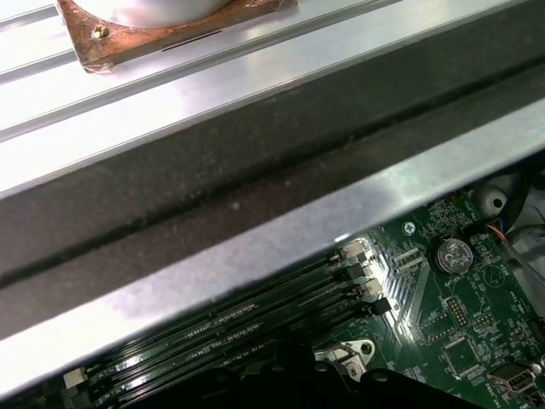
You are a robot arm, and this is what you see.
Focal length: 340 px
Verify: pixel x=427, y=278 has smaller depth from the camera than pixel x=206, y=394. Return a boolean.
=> false
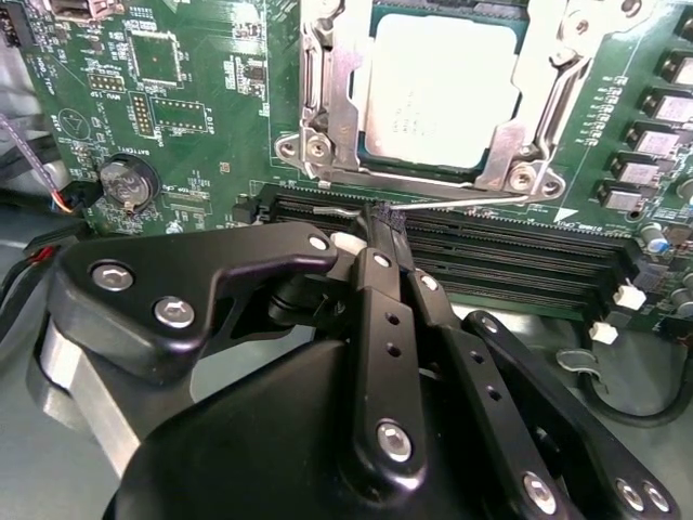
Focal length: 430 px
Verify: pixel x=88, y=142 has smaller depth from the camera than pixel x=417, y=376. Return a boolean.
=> false
